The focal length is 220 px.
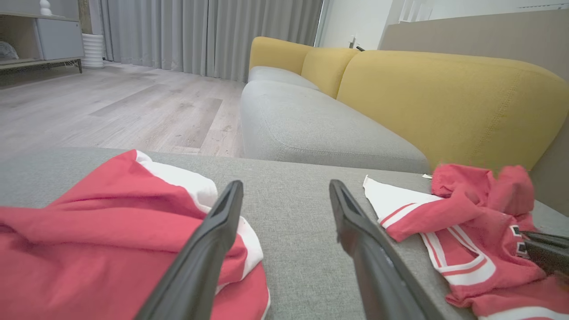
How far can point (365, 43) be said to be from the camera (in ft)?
6.071

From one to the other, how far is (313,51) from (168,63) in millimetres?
2178

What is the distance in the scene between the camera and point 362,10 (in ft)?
6.390

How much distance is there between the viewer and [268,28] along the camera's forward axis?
309.5cm

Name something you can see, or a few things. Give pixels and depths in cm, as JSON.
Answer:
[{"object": "grey sofa seat", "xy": [311, 124], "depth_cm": 66.9}]

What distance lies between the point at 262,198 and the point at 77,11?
3332 millimetres

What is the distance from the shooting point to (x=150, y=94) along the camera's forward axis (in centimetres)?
187.0

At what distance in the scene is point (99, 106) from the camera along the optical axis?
1420mm

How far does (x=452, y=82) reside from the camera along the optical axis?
709 mm

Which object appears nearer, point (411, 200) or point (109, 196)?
point (109, 196)

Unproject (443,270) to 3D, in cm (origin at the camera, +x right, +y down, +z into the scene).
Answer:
(14.2, 8.9, 18.8)

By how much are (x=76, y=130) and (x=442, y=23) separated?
6.635 ft

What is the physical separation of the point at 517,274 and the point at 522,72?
670 millimetres

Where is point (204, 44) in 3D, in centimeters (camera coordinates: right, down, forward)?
(-114.1, -179.4, 306.1)

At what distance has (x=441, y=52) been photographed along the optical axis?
1119 millimetres

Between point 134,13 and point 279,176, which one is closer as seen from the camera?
point 279,176

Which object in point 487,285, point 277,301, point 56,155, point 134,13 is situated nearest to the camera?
point 277,301

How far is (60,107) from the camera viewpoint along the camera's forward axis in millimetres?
1298
